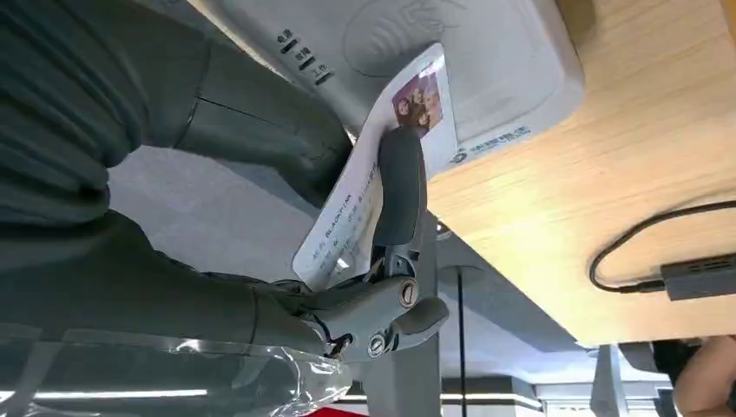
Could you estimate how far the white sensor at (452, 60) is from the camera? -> 12.1 cm.
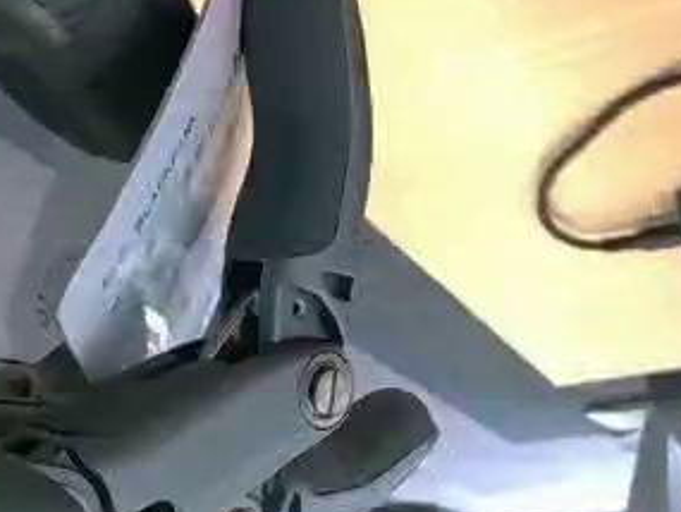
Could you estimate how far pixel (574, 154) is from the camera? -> 38.1 cm.
